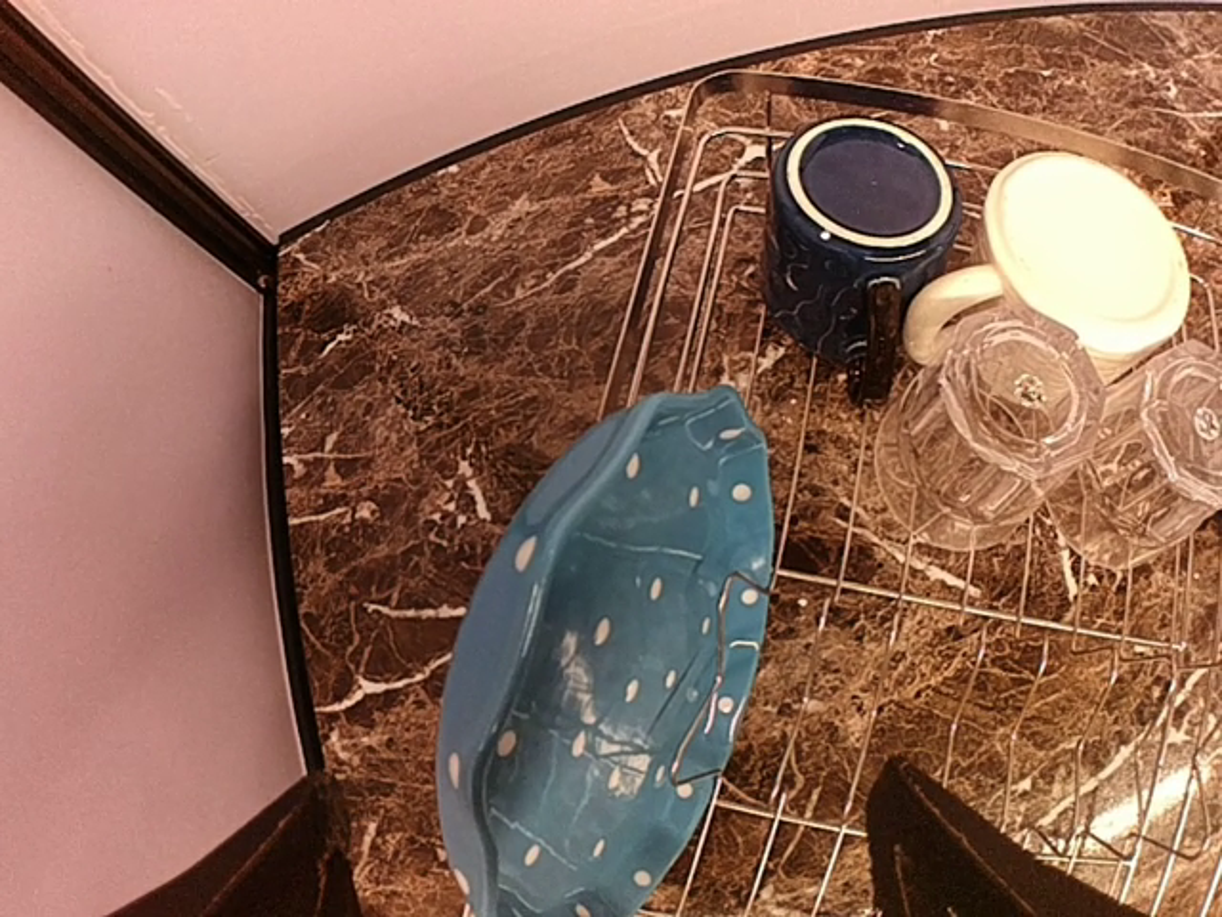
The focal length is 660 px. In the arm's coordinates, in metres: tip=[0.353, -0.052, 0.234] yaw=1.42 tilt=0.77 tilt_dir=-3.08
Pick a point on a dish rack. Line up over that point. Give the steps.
Dish rack: at (1051, 682)
Going straight down, the gripper lands at: (694, 725)
Gap right in the image: about 0.179 m
Gap up in the image: about -0.002 m
Image right, in the arm's axes = (cos(yaw), sin(yaw)) = (cos(1.42), sin(1.42)) = (0.150, 0.989)
Image up, in the arm's axes = (-sin(yaw), cos(yaw)) = (-0.989, 0.150)
Move = gap right * image right + gap up * image up = 0.179 * (0.150, 0.989) + (-0.002) * (-0.989, 0.150) = (0.029, 0.177) m
Goal = tip + move = (0.353, -0.052) + (0.029, 0.177) = (0.382, 0.125) m
Length of the move = sqrt(0.029^2 + 0.177^2) = 0.179 m
Lined up before the move (within 0.02 m)? 0.179 >= 0.02, so no
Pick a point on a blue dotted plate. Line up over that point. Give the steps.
Blue dotted plate: at (600, 679)
Going straight down, the gripper lands at: (694, 725)
Gap right in the image: about -0.024 m
Gap up in the image: about 0.022 m
Image right, in the arm's axes = (cos(yaw), sin(yaw)) = (cos(1.42), sin(1.42)) = (0.150, 0.989)
Image up, in the arm's axes = (-sin(yaw), cos(yaw)) = (-0.989, 0.150)
Move = gap right * image right + gap up * image up = -0.024 * (0.150, 0.989) + 0.022 * (-0.989, 0.150) = (-0.025, -0.020) m
Goal = tip + move = (0.353, -0.052) + (-0.025, -0.020) = (0.328, -0.072) m
Length of the move = sqrt((-0.025)^2 + (-0.020)^2) = 0.032 m
Lined up before the move (within 0.02 m)? 0.032 >= 0.02, so no
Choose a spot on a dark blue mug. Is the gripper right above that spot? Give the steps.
Dark blue mug: at (863, 201)
Going straight down, the gripper lands at: (694, 725)
Gap right in the image: about 0.087 m
Gap up in the image: about 0.192 m
Image right, in the arm's axes = (cos(yaw), sin(yaw)) = (cos(1.42), sin(1.42)) = (0.150, 0.989)
Image up, in the arm's axes = (-sin(yaw), cos(yaw)) = (-0.989, 0.150)
Move = gap right * image right + gap up * image up = 0.087 * (0.150, 0.989) + 0.192 * (-0.989, 0.150) = (-0.177, 0.115) m
Goal = tip + move = (0.353, -0.052) + (-0.177, 0.115) = (0.176, 0.063) m
Length of the move = sqrt((-0.177)^2 + 0.115^2) = 0.211 m
Lined up (within 0.02 m)? 0.211 >= 0.02, so no
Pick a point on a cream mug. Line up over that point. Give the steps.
Cream mug: at (1079, 247)
Going straight down, the gripper lands at: (694, 725)
Gap right in the image: about 0.177 m
Gap up in the image: about 0.165 m
Image right, in the arm's axes = (cos(yaw), sin(yaw)) = (cos(1.42), sin(1.42)) = (0.150, 0.989)
Image up, in the arm's axes = (-sin(yaw), cos(yaw)) = (-0.989, 0.150)
Move = gap right * image right + gap up * image up = 0.177 * (0.150, 0.989) + 0.165 * (-0.989, 0.150) = (-0.137, 0.200) m
Goal = tip + move = (0.353, -0.052) + (-0.137, 0.200) = (0.216, 0.148) m
Length of the move = sqrt((-0.137)^2 + 0.200^2) = 0.242 m
Lined up before the move (within 0.02 m)? 0.242 >= 0.02, so no
